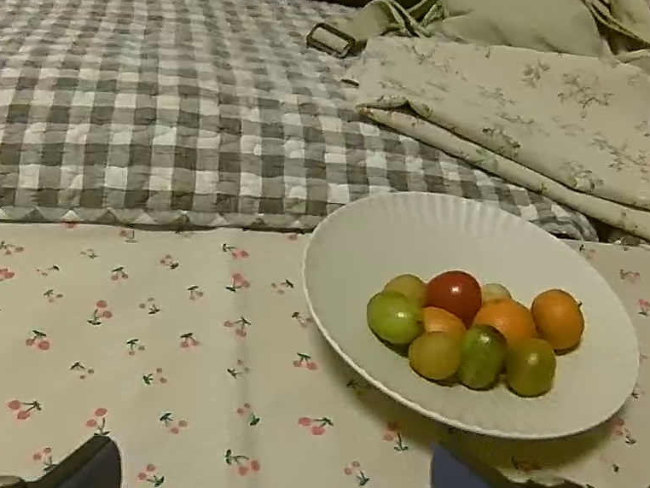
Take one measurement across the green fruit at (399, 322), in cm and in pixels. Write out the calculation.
Real size ≈ 3.3 cm
Edge pixels: (373, 296), (415, 338)
Size in pixels = √((415 - 373)² + (338 - 296)²) = 59 px
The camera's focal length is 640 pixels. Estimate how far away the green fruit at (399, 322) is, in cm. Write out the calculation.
Distance = focal length · real size / size in pixels = 640 · 3.3 / 59 = 35.8 cm
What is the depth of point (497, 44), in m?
0.65
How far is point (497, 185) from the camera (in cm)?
47.8
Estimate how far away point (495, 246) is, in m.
0.43
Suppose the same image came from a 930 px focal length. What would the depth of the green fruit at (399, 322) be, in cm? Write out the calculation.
Distance = focal length · real size / size in pixels = 930 · 3.3 / 59 = 52.0 cm
